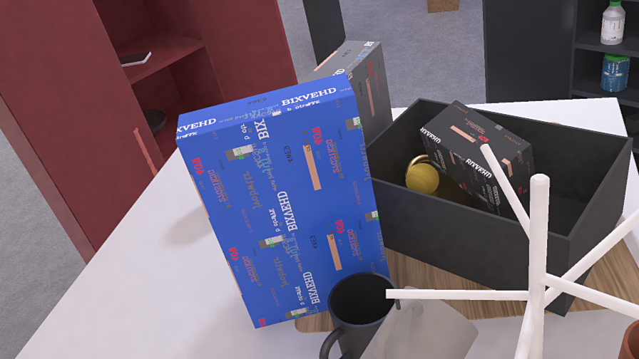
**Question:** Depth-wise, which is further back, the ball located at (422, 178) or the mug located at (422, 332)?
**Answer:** the ball

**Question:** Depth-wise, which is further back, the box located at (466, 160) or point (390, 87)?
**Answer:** point (390, 87)

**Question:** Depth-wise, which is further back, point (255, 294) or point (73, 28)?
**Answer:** point (73, 28)

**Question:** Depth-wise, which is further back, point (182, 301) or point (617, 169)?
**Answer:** point (182, 301)

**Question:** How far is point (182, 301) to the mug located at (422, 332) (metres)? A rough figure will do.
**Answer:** 0.41 metres

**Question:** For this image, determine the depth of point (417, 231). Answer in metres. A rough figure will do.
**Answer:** 0.72 metres

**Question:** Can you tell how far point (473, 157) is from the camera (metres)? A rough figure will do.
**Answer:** 0.68 metres

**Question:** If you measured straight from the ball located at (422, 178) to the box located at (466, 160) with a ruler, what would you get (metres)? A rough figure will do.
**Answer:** 0.06 metres

